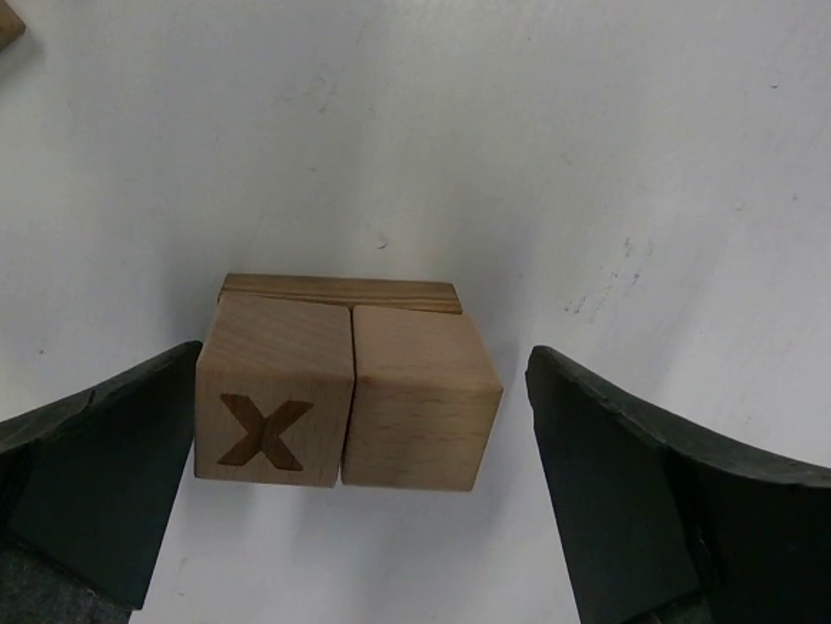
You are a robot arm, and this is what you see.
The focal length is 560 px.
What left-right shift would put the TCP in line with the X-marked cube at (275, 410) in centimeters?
left 1.6 cm
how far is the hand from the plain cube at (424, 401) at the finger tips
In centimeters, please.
about 4.0 cm
